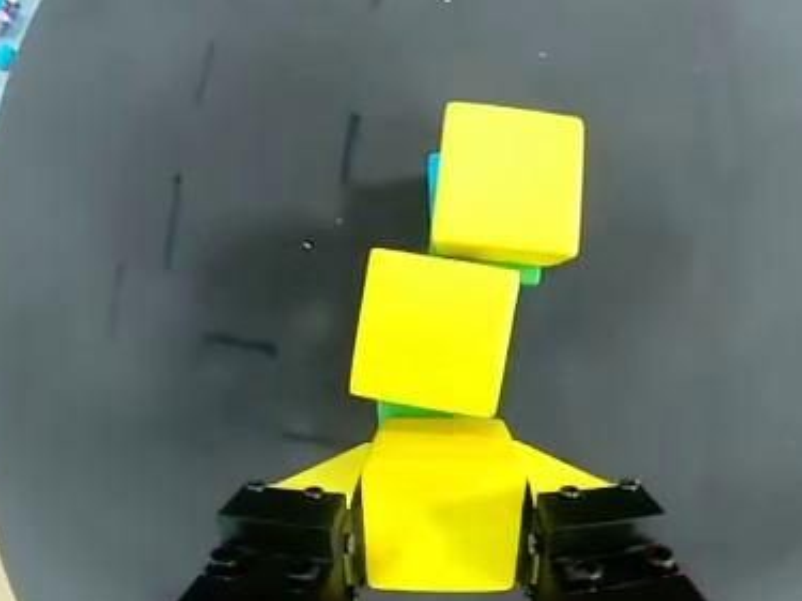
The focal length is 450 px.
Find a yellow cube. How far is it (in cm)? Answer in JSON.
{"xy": [507, 206], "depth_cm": 8.9}
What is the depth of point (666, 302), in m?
0.17
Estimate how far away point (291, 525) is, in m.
0.07
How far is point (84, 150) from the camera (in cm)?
18.8
